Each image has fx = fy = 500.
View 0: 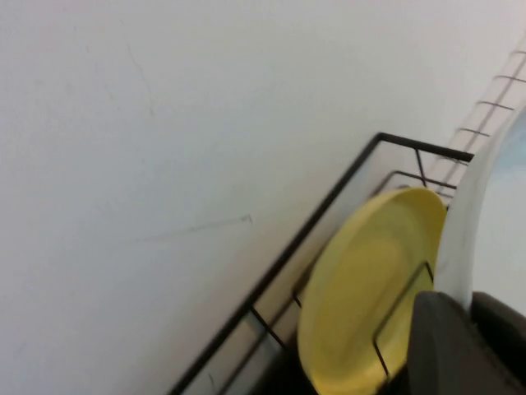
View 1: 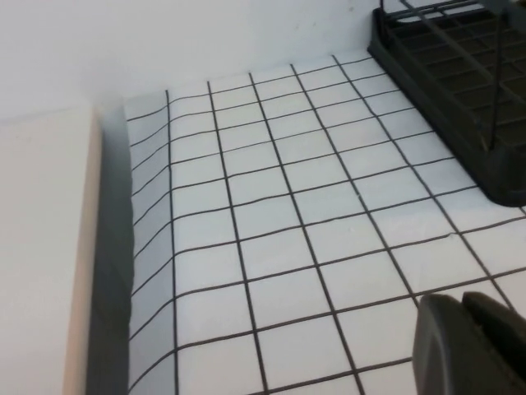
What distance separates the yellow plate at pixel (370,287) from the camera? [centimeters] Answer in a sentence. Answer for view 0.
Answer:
The depth is 42.3 cm.
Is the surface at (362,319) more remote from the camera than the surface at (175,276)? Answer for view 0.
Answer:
yes
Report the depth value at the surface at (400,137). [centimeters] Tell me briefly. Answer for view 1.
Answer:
About 46.1 cm from the camera.
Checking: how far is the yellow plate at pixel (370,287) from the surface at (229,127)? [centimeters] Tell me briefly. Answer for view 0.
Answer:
Around 18.3 cm.
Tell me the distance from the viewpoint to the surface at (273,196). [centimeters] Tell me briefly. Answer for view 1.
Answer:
Maybe 42.4 cm.
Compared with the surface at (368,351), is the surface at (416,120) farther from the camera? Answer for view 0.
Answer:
yes
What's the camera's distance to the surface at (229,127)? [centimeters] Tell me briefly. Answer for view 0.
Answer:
Roughly 35.3 cm from the viewpoint.
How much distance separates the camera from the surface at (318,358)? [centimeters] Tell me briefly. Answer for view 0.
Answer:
39.2 cm, roughly.
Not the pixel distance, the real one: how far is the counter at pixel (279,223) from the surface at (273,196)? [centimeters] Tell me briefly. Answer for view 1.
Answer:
About 3.5 cm, straight-line.
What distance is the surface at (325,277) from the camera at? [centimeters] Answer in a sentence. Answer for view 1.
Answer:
It's roughly 34.9 cm from the lens.
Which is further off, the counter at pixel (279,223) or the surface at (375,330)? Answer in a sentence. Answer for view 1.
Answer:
My answer is the counter at pixel (279,223).
